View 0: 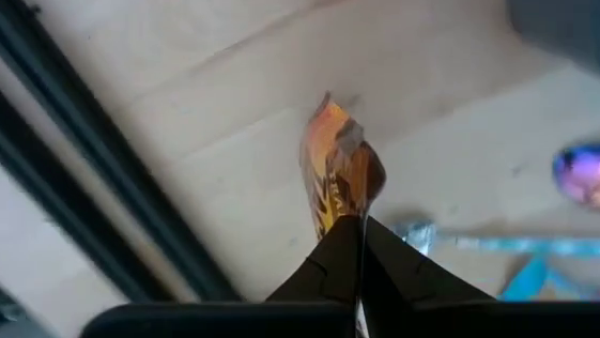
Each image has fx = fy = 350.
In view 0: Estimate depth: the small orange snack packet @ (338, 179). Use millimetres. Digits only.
117
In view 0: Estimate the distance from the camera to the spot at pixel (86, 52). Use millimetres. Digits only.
222
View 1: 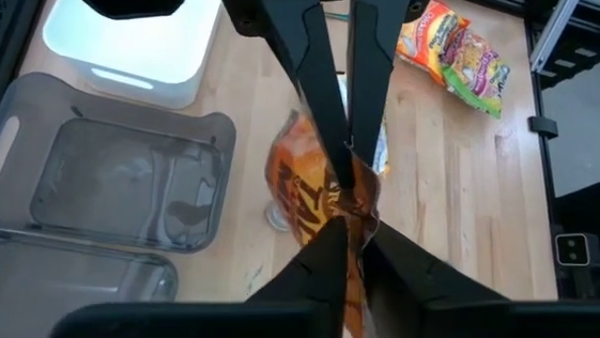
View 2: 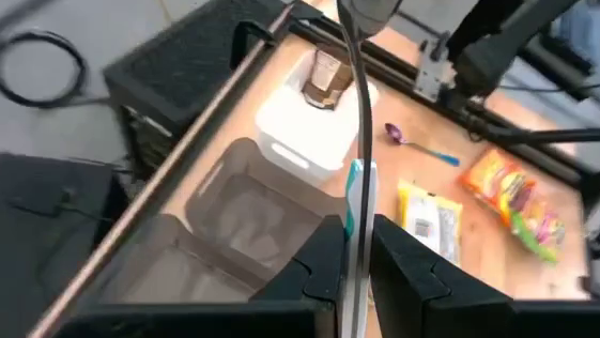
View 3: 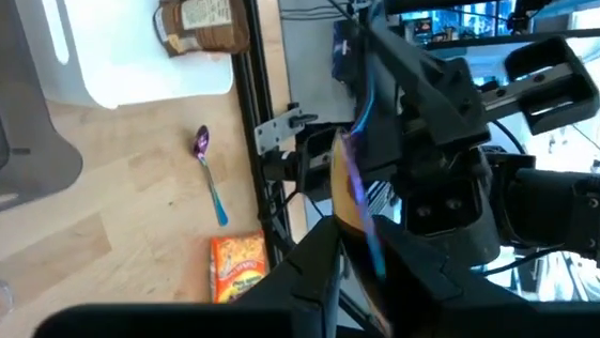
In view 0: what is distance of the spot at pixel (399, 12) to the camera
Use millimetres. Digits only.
190
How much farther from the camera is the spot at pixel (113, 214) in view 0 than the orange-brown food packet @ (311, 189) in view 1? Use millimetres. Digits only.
135
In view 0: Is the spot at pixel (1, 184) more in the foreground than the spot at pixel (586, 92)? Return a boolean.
False
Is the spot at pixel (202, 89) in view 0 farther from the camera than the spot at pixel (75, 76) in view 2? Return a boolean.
False
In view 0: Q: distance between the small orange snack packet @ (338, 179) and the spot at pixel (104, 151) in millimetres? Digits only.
187
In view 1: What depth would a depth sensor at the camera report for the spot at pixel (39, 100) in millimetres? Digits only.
333
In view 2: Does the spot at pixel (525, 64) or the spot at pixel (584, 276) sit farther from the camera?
spot at pixel (525, 64)
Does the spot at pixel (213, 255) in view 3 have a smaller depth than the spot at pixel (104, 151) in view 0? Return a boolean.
False
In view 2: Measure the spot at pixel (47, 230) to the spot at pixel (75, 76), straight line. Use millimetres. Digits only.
888
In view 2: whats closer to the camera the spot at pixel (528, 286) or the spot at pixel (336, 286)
spot at pixel (336, 286)
